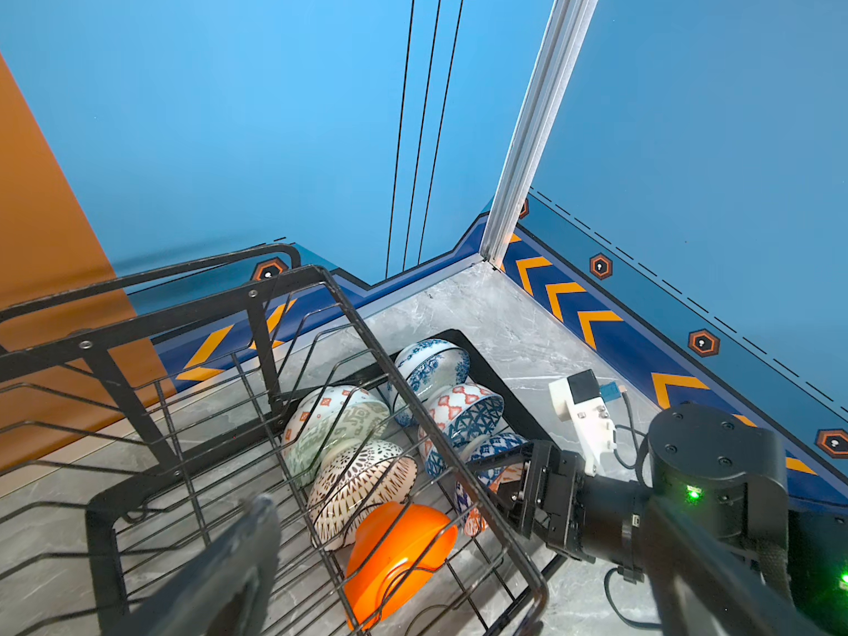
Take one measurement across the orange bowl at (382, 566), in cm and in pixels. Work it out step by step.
Physical span ≈ 7.9 cm
Edges: (359, 526), (421, 587)
Span in pixels = √((421 - 359)² + (587 - 526)²) = 87 px
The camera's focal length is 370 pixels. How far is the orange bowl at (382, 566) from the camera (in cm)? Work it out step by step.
Depth = focal length · physical span / span in pixels = 370 · 7.9 / 87 = 33.6 cm
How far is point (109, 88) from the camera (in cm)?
27.4
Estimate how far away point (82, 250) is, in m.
0.322
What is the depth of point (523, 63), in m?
0.568
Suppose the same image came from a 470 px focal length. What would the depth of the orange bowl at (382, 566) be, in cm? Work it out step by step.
Depth = focal length · physical span / span in pixels = 470 · 7.9 / 87 = 42.7 cm
